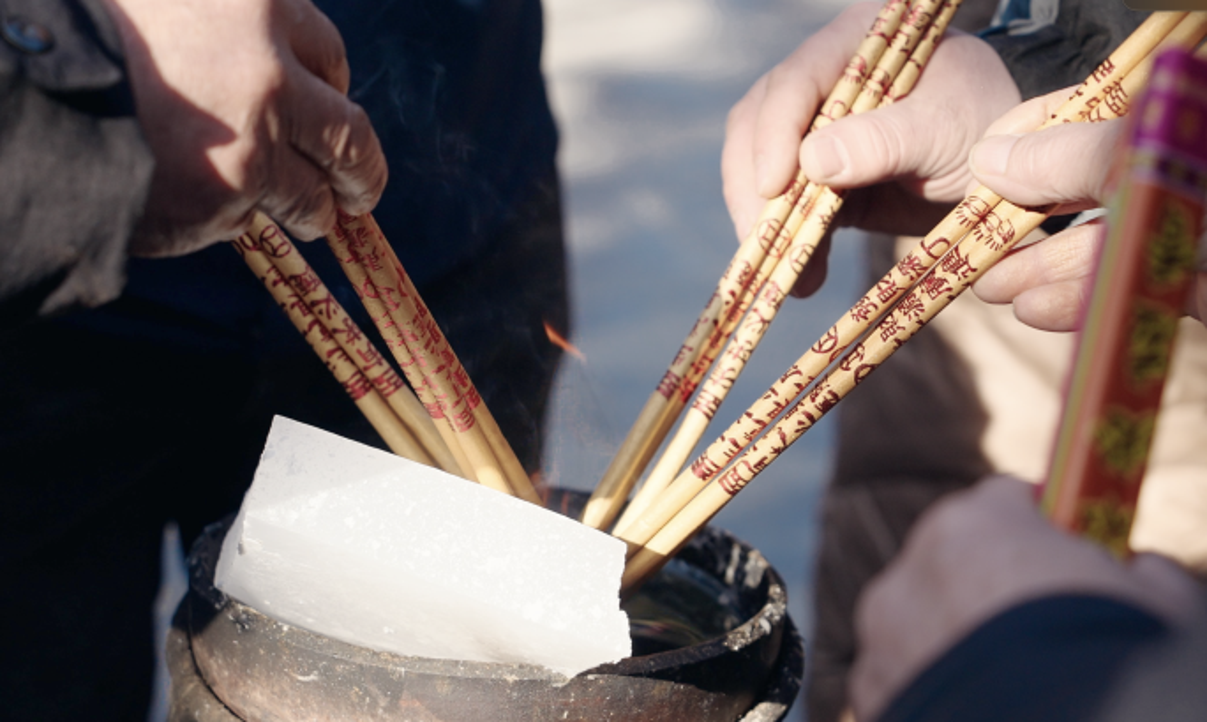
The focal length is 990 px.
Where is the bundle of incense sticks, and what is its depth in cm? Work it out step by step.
Position in the image: (883, 320)
Edge pixels: (629, 569), (1200, 13)
Size in the image = √((1200 − 629)² + (569 − 13)²) = 797 px
Physical size ≈ 38.0 cm
Depth = focal length × physical size / size in the image = 990 × 38.0 / 797 = 47.2 cm
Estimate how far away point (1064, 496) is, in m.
0.277
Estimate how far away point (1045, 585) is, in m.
0.264
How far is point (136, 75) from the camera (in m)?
0.370
